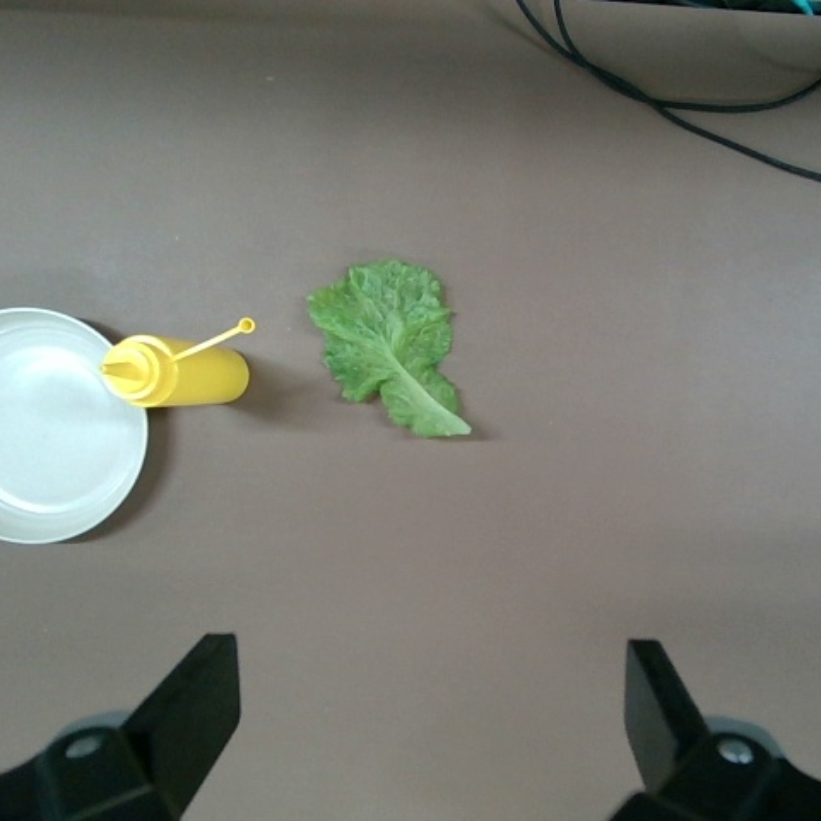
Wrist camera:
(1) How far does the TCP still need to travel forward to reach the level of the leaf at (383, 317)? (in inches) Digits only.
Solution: 15.9
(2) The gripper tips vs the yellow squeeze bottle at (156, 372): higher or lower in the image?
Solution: lower
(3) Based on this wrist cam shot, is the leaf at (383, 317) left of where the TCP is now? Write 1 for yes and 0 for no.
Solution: 1
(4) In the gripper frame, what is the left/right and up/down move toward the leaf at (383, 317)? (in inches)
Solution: left 2.6 / up 3.7
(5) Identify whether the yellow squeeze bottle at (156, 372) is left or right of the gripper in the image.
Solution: left
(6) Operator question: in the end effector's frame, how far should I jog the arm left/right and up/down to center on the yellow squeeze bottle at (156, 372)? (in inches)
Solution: left 7.7 / up 2.2
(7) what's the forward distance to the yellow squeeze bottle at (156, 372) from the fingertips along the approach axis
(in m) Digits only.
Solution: 0.268
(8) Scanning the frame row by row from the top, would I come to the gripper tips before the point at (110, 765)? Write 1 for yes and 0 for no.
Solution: 1
